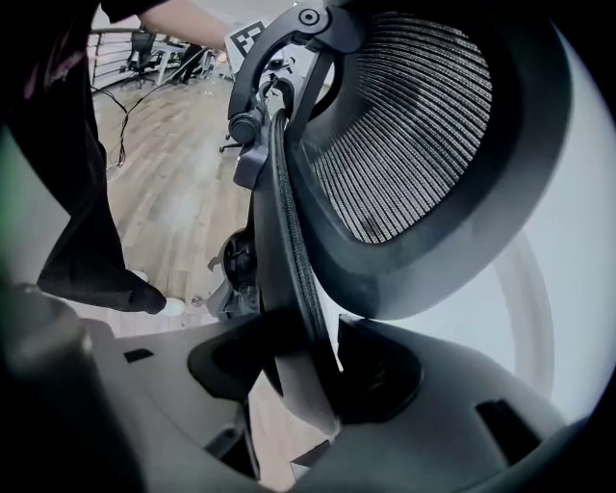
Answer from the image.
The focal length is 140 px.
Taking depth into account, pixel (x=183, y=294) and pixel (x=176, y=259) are 23.3cm apart.
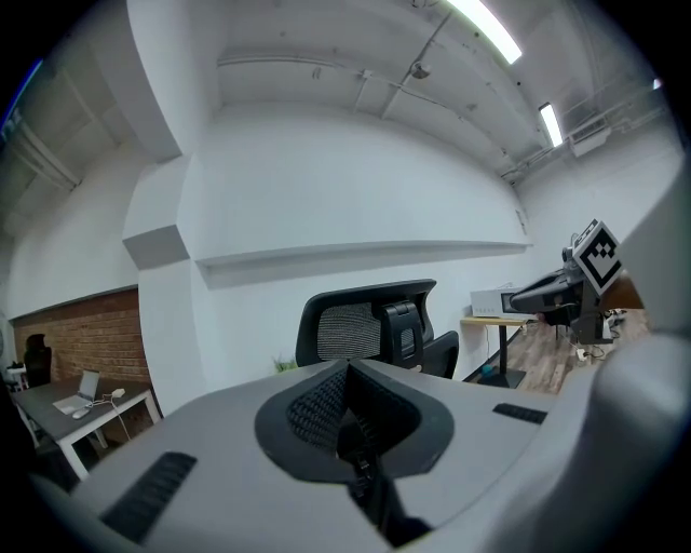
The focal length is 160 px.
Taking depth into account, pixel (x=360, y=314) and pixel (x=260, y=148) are 139.0cm apart.
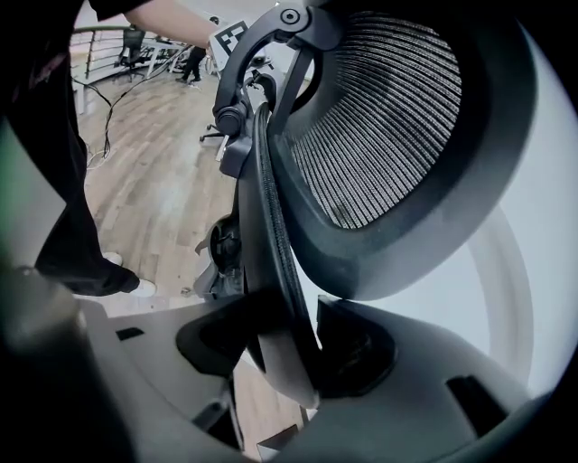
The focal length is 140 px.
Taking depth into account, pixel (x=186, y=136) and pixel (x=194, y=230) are 128.8cm apart.
